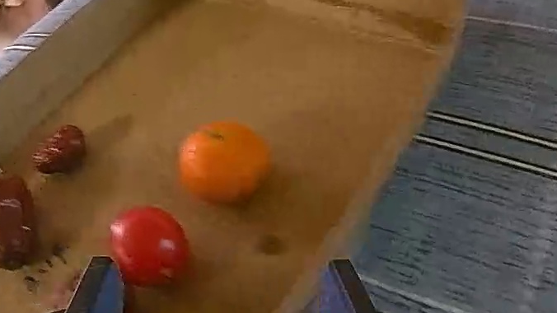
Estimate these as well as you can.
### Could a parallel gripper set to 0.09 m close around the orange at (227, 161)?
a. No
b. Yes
b

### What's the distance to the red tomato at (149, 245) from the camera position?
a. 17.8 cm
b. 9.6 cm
a

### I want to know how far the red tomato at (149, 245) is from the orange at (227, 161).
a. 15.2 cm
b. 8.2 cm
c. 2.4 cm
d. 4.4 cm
d

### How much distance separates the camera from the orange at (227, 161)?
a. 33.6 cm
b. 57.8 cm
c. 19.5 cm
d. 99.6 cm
c

